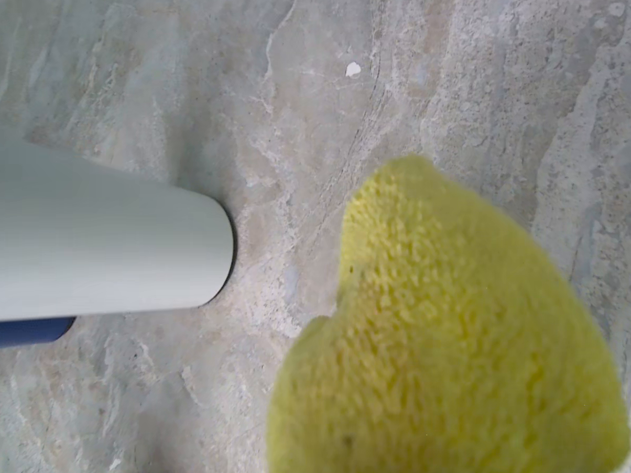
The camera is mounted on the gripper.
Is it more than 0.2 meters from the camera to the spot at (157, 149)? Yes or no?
Yes.
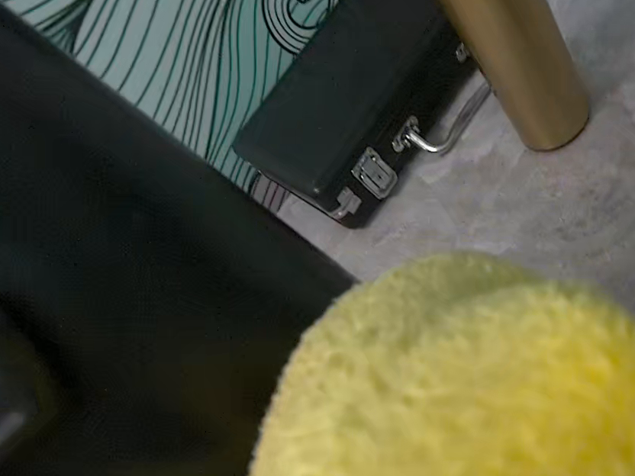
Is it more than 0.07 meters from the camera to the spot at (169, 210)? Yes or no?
Yes.
